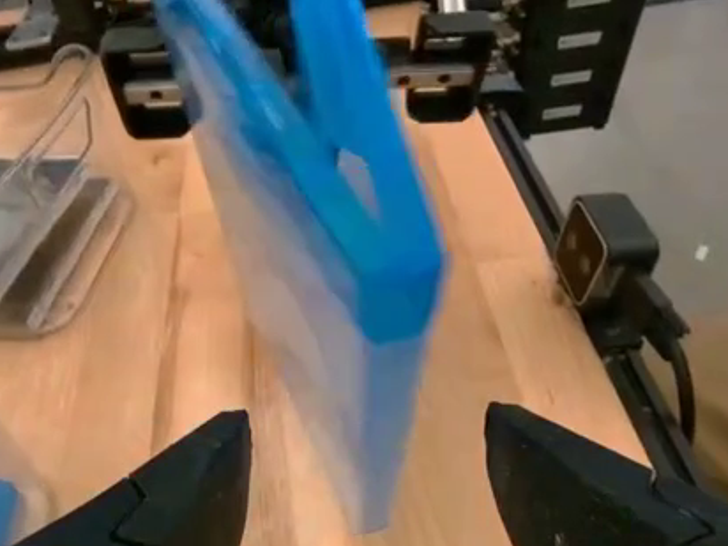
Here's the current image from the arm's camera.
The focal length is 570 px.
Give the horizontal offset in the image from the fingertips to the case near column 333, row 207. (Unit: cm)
0.6 cm to the left.
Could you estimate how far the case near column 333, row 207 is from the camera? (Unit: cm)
I'd estimate 9.8 cm.
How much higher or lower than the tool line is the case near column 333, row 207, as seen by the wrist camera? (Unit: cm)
Roughly 4.0 cm up.
